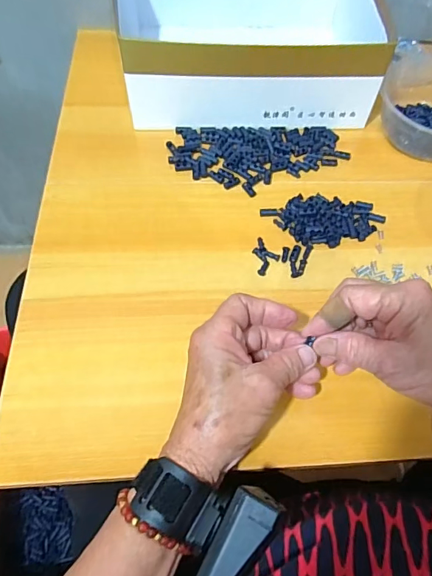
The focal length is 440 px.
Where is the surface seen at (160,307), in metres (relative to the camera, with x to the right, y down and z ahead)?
(-0.051, 0.018, 0.413)

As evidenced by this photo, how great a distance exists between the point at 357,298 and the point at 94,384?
0.719ft

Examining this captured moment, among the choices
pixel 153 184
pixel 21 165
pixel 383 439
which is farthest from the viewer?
pixel 21 165

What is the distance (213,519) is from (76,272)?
254 mm

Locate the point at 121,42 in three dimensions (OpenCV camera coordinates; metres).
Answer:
(-0.094, -0.247, 0.453)

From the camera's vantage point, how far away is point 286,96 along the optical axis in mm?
511

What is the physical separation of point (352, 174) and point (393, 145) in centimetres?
7.9

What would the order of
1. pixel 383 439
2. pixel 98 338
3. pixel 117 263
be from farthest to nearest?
pixel 117 263, pixel 98 338, pixel 383 439

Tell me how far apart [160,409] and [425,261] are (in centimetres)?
29.9

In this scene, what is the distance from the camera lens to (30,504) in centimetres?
72.4

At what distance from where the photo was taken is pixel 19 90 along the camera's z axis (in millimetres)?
723

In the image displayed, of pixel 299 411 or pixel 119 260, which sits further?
pixel 119 260

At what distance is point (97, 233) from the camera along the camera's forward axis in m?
0.452

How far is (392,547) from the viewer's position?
0.886 ft

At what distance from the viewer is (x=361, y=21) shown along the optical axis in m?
0.615

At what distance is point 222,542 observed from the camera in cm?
27.0

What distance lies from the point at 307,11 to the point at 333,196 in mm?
322

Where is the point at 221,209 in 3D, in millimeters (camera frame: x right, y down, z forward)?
(6, -84, 474)

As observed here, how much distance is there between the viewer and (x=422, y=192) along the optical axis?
0.490m

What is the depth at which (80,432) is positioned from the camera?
35.0 centimetres

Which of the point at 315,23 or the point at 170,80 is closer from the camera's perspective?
the point at 170,80

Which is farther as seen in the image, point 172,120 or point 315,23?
point 315,23

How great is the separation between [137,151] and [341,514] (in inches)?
16.35
